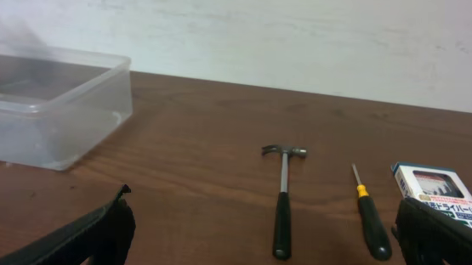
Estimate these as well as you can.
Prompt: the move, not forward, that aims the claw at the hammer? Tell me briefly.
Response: About 0.021 metres right and 0.149 metres down.

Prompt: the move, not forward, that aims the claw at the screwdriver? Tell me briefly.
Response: About 0.117 metres right and 0.155 metres down.

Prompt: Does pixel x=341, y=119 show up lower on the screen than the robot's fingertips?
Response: No.

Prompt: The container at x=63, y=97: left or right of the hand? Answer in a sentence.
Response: Pretty sure it's left.

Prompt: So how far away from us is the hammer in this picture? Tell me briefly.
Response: Estimated at 0.290 metres.

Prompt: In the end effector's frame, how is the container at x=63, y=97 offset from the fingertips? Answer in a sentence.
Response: It's 0.230 metres left, 0.034 metres down and 0.224 metres forward in the gripper's frame.

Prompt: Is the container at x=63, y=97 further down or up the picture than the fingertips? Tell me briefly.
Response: In the picture, the container at x=63, y=97 appears further up.

